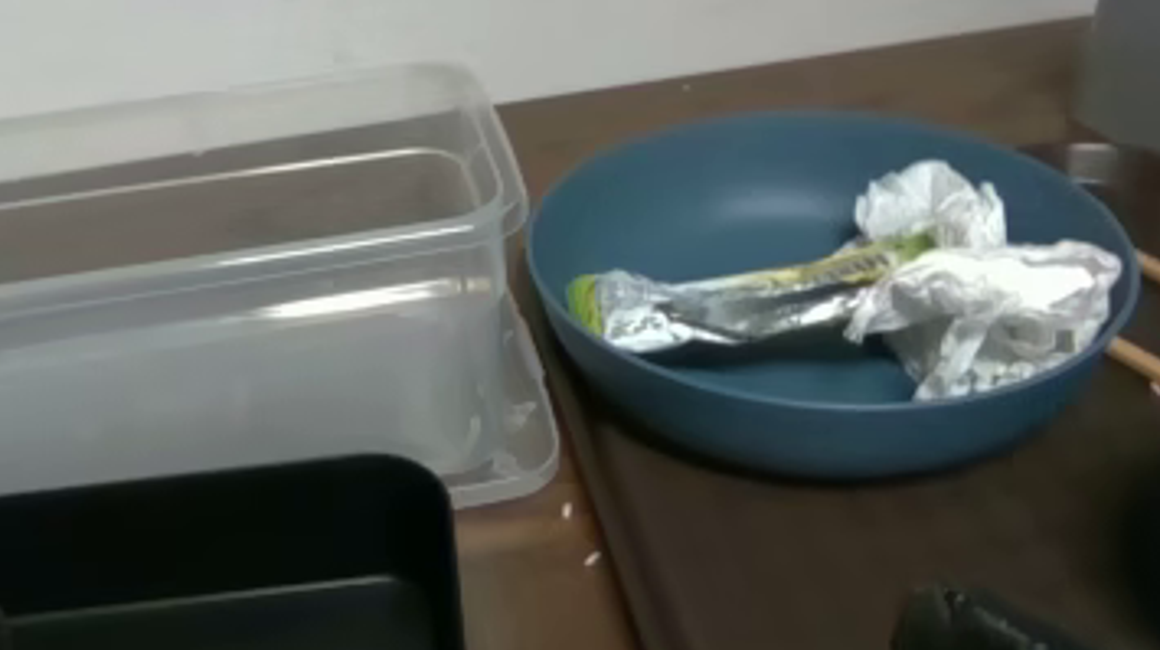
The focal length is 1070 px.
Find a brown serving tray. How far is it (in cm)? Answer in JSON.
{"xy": [769, 569], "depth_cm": 30.7}
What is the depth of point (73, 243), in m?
0.432
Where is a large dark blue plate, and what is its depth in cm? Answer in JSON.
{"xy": [710, 200], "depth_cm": 46.0}
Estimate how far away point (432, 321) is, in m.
0.323
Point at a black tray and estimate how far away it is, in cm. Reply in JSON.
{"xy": [230, 602], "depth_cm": 31.8}
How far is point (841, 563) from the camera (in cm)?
30.7
